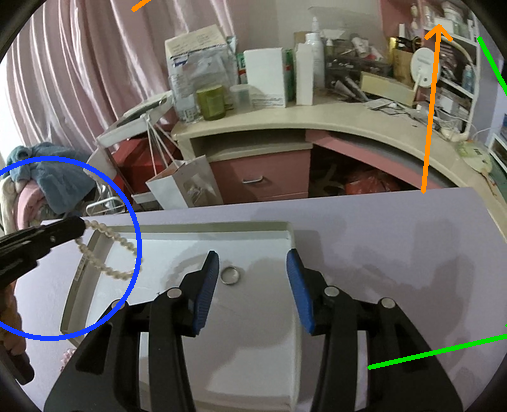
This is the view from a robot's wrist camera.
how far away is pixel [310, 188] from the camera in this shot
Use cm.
81.9
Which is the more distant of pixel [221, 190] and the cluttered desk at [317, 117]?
pixel [221, 190]
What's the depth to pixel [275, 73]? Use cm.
44.9
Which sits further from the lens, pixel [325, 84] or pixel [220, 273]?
pixel [325, 84]
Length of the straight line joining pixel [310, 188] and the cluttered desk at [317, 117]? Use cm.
39.6
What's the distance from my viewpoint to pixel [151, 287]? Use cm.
19.2
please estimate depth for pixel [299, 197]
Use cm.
70.1
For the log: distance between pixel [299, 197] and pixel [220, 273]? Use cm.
55.2
